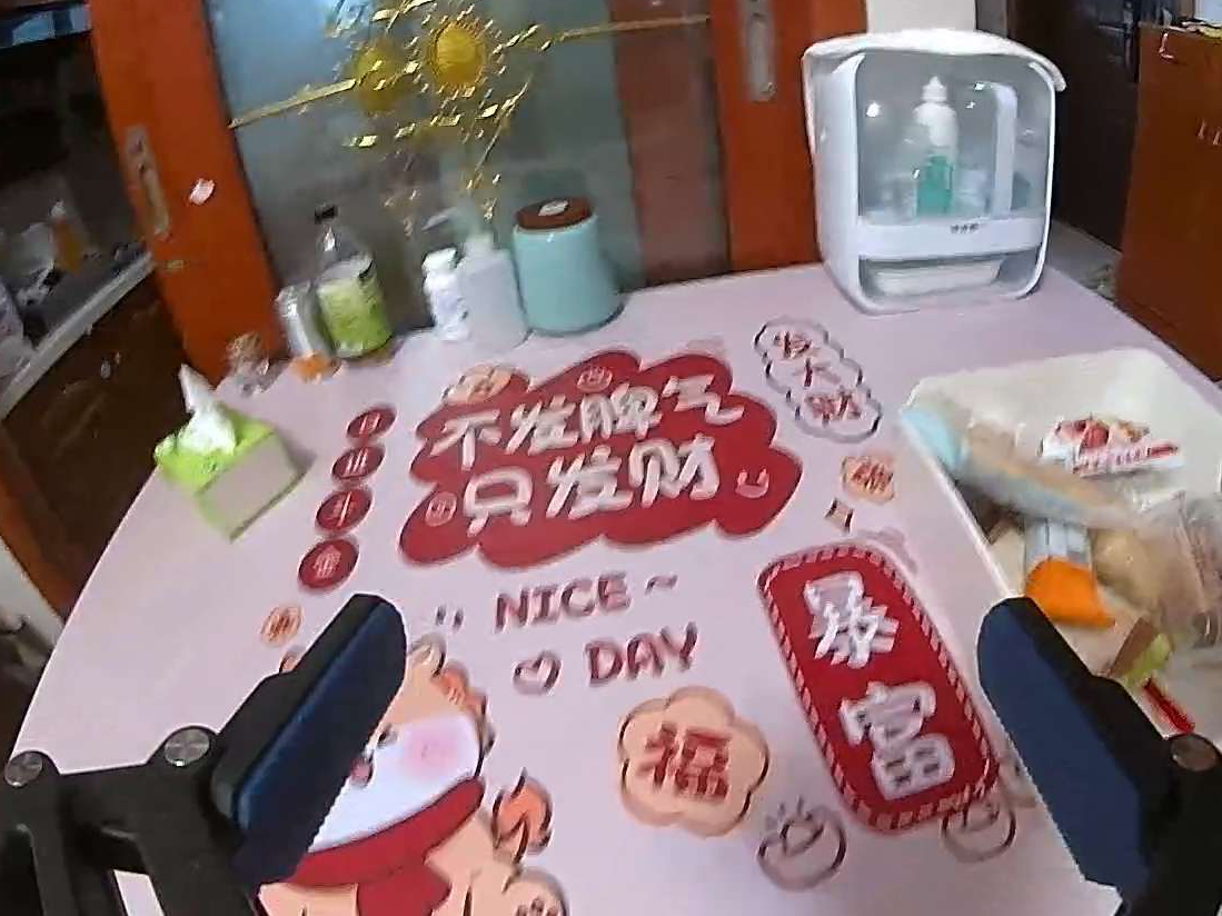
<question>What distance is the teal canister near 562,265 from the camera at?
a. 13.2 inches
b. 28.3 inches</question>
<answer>b</answer>
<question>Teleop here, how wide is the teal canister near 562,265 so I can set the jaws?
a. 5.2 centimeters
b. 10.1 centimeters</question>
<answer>b</answer>
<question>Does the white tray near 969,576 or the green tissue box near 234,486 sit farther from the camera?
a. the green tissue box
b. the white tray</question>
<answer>a</answer>
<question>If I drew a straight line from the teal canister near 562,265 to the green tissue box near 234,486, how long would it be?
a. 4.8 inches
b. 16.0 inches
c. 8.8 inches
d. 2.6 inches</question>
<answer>b</answer>
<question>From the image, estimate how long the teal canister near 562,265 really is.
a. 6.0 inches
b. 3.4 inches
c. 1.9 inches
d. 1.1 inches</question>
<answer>a</answer>
